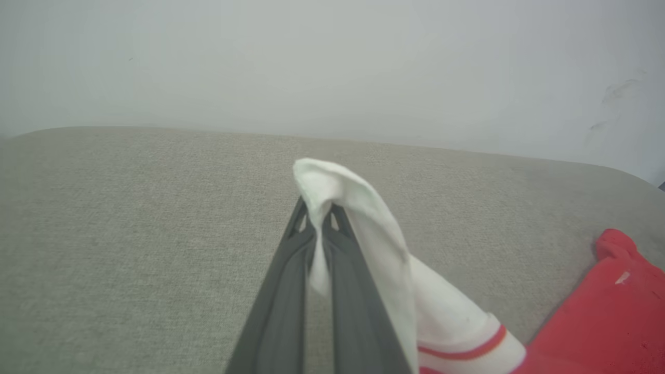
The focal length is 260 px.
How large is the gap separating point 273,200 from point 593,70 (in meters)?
0.741

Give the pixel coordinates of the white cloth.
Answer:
[358, 218]

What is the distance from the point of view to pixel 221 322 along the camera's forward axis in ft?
0.521

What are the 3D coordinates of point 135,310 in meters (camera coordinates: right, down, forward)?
(-0.125, 0.086, 0.157)

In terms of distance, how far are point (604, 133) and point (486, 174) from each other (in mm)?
600

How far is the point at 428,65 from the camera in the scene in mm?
494

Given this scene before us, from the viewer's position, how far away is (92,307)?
0.154 meters

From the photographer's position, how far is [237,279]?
0.600ft

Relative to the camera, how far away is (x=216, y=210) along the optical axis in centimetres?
23.4

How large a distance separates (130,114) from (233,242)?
476 millimetres

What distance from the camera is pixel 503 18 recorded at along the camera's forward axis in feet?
1.490

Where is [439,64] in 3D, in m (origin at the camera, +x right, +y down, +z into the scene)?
(0.213, -0.221, 0.495)

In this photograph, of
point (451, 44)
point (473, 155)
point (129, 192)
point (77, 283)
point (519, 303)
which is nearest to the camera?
point (77, 283)

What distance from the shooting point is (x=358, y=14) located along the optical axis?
430mm

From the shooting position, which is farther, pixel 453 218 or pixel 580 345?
pixel 453 218

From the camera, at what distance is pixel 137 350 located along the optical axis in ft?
0.462

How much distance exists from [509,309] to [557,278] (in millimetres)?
72

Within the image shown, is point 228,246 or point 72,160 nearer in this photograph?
point 228,246
